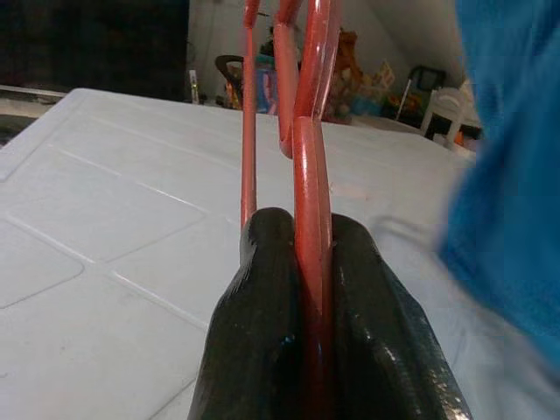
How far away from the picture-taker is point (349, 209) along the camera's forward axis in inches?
15.35

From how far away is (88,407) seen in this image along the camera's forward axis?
0.153 metres

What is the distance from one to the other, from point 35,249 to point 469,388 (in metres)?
0.285

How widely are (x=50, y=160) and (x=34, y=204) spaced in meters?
0.096

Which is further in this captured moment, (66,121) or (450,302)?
(66,121)

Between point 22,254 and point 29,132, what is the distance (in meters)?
0.254

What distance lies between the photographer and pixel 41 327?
0.184 m

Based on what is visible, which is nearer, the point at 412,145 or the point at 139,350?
the point at 139,350

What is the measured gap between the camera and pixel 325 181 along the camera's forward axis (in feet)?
0.268

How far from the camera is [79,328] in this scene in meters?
0.188

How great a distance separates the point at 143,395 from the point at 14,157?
1.014ft

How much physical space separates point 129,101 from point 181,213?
1.366 feet

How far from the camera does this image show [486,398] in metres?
0.197

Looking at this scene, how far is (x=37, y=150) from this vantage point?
1.227 feet

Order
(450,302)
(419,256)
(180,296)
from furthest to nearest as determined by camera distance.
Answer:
1. (419,256)
2. (450,302)
3. (180,296)

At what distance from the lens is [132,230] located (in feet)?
0.910

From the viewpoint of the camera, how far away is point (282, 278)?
64 mm

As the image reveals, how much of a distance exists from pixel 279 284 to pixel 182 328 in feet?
0.523

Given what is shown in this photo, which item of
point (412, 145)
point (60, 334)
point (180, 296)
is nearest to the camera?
point (60, 334)

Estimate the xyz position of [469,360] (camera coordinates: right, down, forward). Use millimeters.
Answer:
(115, 94, 220)

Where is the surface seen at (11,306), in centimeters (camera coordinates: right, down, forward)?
(-14.9, 5.3, 19.2)

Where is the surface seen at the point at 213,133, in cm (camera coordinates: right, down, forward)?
(-11.0, -11.8, 54.9)

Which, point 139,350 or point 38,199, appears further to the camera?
point 38,199
